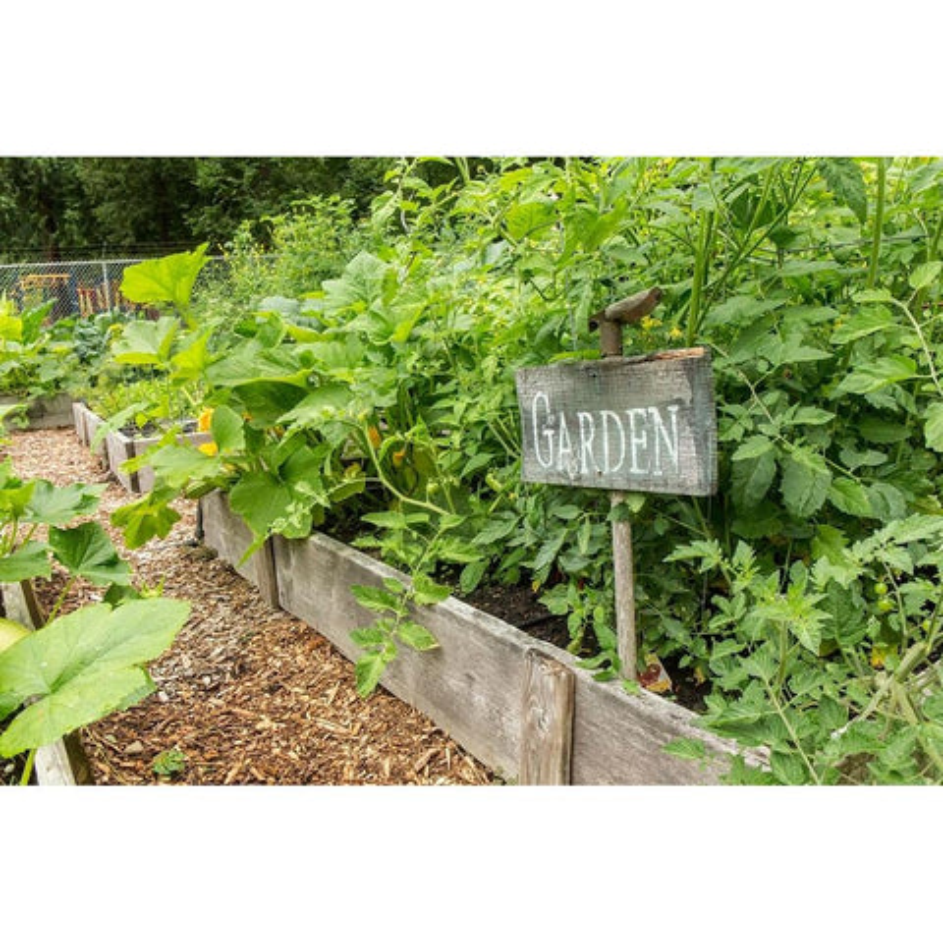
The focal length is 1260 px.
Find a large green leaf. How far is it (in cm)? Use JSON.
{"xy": [166, 279], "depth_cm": 349.6}
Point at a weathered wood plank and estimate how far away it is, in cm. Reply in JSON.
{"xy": [621, 423], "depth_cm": 236.6}
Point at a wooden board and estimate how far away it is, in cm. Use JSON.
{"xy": [476, 670], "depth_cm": 281.7}
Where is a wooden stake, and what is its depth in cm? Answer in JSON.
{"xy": [617, 498], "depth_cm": 244.0}
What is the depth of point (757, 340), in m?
2.456
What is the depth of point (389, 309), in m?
3.274
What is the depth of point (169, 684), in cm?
338.8
